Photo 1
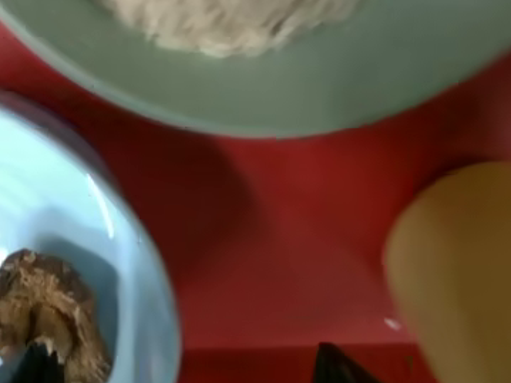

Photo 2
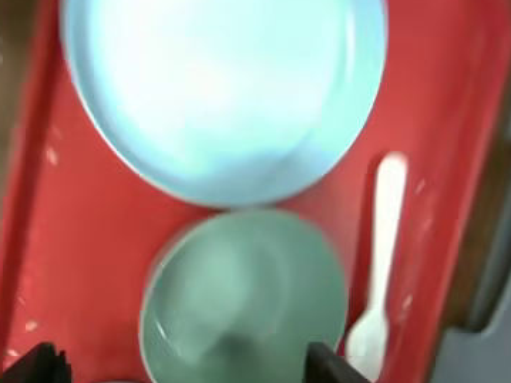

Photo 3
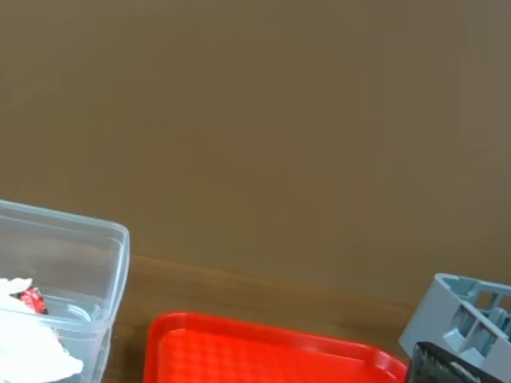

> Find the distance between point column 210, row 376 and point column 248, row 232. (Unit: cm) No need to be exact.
25 centimeters
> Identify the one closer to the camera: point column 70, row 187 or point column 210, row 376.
Point column 210, row 376
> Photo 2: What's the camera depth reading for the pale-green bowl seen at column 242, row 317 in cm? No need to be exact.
29 centimeters
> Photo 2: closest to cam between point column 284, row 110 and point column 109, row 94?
Point column 109, row 94
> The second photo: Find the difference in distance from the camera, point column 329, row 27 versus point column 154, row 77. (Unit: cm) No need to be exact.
4 centimeters
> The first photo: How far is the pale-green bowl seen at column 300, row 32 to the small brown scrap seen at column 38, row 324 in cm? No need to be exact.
10 centimeters
